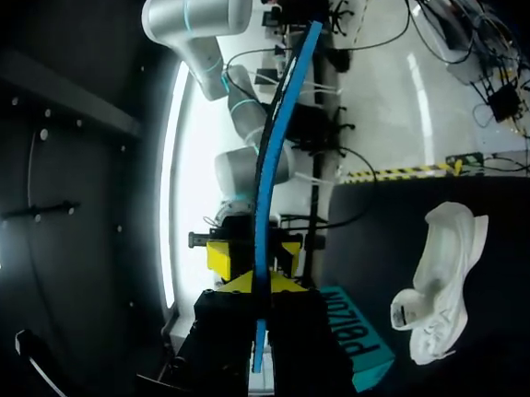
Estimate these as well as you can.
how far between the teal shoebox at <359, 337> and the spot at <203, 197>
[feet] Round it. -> 10
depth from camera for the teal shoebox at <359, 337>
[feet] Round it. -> 1
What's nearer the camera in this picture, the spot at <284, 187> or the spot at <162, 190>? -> spot at <162, 190>
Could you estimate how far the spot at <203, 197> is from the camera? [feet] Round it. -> 10
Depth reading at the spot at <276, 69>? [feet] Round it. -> 9
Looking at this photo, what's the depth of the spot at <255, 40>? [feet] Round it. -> 10
